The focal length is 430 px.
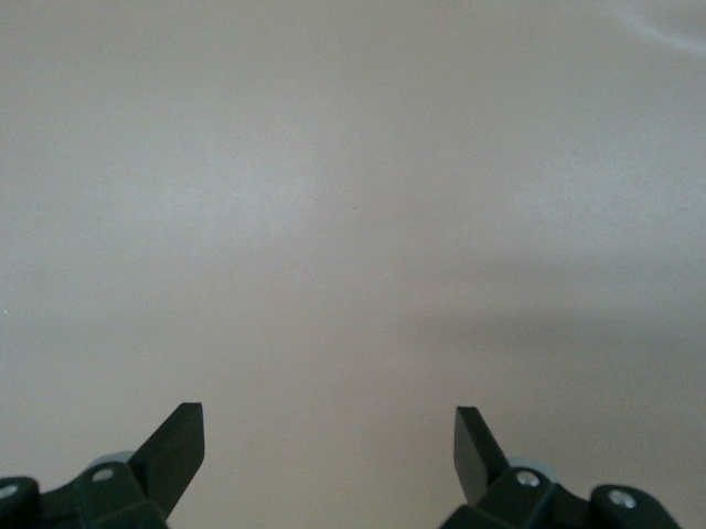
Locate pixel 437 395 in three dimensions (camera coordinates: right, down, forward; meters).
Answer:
(0.115, 0.179, 0.606)

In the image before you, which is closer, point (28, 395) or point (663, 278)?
point (663, 278)

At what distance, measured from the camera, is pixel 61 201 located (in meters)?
0.605

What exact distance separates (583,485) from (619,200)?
40.7 centimetres

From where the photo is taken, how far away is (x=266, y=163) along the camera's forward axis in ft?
1.934

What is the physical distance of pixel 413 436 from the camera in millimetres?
613

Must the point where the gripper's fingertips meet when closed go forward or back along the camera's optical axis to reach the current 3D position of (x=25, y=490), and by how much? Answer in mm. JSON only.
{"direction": "back", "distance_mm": 66}

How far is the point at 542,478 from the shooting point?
4.08 inches

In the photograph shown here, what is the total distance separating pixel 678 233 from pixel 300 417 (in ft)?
1.912

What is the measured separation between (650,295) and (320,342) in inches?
18.13

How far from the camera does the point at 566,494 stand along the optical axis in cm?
10.9

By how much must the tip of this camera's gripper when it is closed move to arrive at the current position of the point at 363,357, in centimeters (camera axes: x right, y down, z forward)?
(2.0, 6.3, 44.2)

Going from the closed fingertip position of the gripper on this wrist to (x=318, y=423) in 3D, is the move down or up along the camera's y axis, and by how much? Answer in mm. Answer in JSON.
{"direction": "down", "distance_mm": 161}

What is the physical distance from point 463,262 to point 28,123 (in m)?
0.642

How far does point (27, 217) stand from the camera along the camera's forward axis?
60.9 centimetres

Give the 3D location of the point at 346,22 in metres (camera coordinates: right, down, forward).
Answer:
(-0.013, -0.331, 0.570)

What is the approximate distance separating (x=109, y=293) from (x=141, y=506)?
2.005 feet

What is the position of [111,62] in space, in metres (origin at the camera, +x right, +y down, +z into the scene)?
(-0.338, -0.287, 0.586)

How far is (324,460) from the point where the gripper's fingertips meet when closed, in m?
0.506

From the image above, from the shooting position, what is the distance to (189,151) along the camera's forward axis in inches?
23.32

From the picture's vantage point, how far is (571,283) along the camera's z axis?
0.586 meters

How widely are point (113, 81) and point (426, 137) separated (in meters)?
0.441

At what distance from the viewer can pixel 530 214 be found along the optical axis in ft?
1.905

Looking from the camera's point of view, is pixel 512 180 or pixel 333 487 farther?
pixel 333 487
